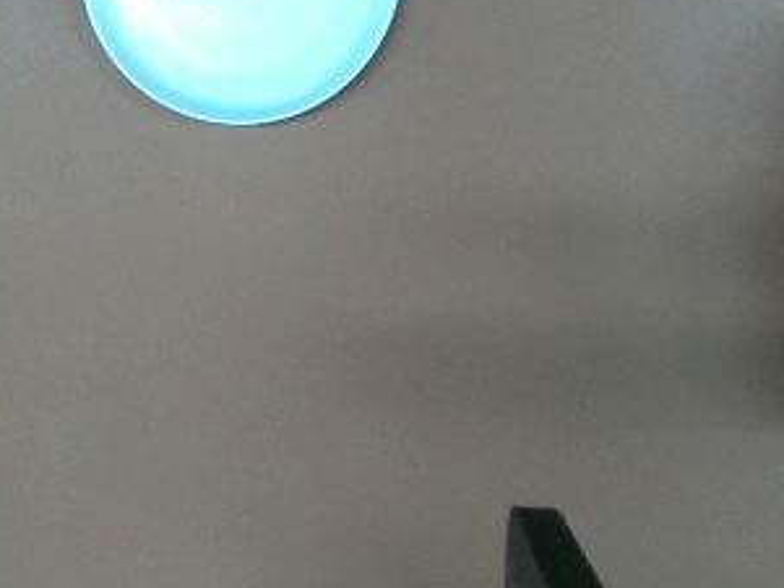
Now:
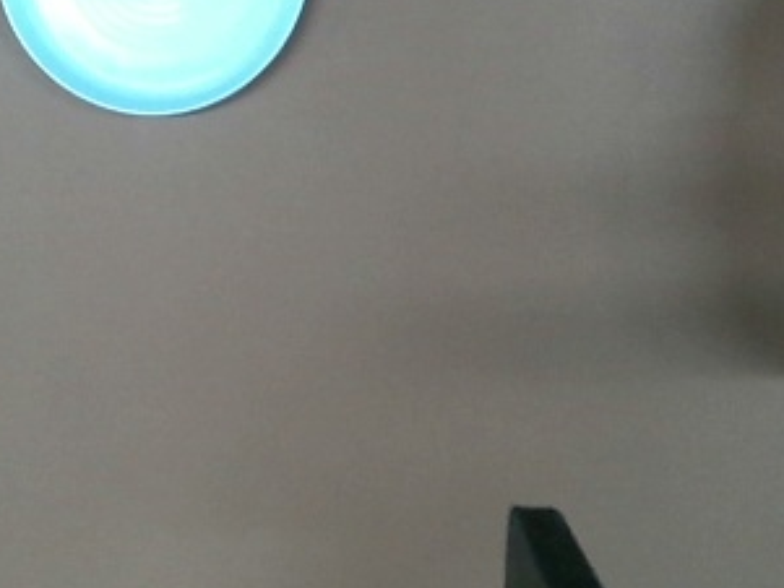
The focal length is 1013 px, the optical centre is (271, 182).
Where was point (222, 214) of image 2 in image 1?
[288, 228]
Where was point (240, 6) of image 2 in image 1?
[325, 20]
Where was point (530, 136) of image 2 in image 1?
[605, 173]
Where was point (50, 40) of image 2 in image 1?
[129, 39]
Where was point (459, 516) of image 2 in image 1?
[502, 551]
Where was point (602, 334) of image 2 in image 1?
[661, 378]
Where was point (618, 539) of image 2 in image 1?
[660, 586]
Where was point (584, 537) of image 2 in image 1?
on the gripper
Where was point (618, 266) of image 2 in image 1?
[683, 311]
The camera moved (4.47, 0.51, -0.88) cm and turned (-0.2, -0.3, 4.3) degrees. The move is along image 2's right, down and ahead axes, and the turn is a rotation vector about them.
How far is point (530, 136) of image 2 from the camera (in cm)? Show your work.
Match in image 1: (605, 173)
Lens distortion: small
Corrected for the turn = (605, 173) rotated by (0.2, 0.3, -4.3) degrees = (609, 144)
Disparity in x = 609 - 530 = 79 px
Pixels from centre = 609 - 271 = 338 px
Depth = (focal length · move right - pixels from centre · move ahead) / disparity = (1013 · 4.47 - 338 · (-0.88)) / 79 = (4528.11 - (-297.44)) / 79 = 4825.55 / 79 = 61.1 cm
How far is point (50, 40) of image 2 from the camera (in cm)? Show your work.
Match in image 1: (129, 39)
Lens distortion: small
Corrected for the turn = (129, 39) rotated by (0.2, 0.3, -4.3) degrees = (124, 46)
Disparity in x = 124 - 50 = 74 px
Pixels from centre = 124 - 271 = -147 px
Depth = (focal length · move right - pixels from centre · move ahead) / disparity = (1013 · 4.47 - (-147) · (-0.88)) / 74 = (4528.11 - 129.36) / 74 = 4398.75 / 74 = 59.4 cm
